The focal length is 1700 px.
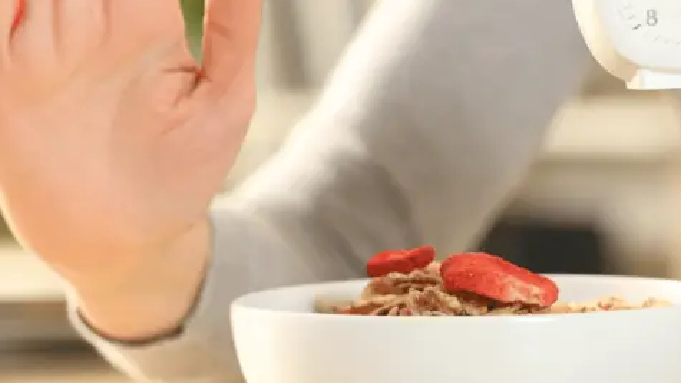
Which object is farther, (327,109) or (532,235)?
(532,235)

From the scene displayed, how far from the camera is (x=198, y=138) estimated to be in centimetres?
83

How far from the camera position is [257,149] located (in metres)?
2.88

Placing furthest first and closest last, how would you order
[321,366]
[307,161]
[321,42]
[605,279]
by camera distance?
[321,42]
[307,161]
[605,279]
[321,366]

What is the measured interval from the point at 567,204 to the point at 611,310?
2.19m

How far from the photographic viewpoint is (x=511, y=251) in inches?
107

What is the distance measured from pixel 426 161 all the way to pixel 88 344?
28 centimetres

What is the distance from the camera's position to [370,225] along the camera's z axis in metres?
1.12

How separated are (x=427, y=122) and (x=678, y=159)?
153 cm

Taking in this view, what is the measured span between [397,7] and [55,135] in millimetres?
433

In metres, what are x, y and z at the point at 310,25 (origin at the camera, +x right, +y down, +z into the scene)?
(-0.05, -0.26, 2.69)

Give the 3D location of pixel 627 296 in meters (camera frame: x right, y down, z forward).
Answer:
(0.13, 0.05, 0.76)

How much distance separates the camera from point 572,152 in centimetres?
263

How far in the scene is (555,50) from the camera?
1.19 meters

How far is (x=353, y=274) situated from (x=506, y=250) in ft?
5.39

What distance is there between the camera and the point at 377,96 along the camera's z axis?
1.15 m

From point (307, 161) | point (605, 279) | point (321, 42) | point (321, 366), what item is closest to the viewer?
point (321, 366)

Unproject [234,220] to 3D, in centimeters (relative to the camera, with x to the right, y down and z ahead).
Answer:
(-6, 2, 98)

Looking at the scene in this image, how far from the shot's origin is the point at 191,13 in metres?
2.84

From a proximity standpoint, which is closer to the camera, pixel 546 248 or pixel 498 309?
pixel 498 309

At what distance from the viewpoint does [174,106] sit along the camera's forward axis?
82cm

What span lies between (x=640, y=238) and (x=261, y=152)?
65 cm
